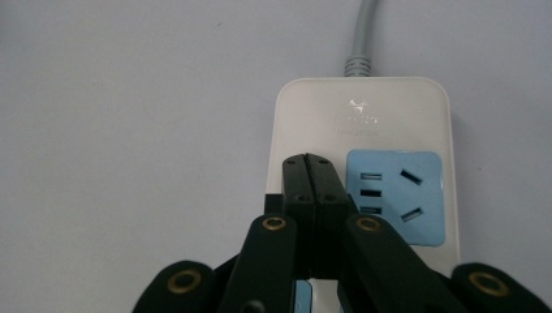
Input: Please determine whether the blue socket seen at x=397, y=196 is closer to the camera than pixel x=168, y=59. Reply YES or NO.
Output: YES
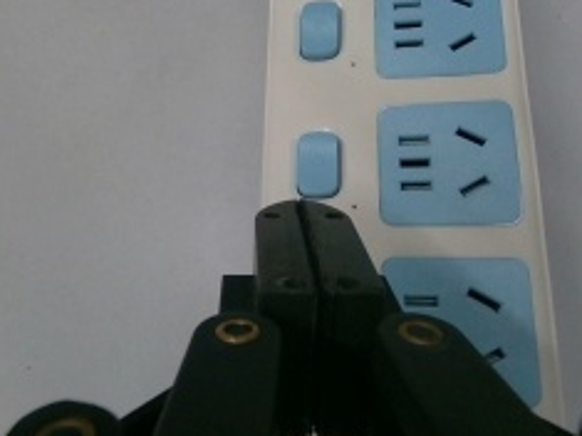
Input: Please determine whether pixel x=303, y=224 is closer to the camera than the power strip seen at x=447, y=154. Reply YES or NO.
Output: YES
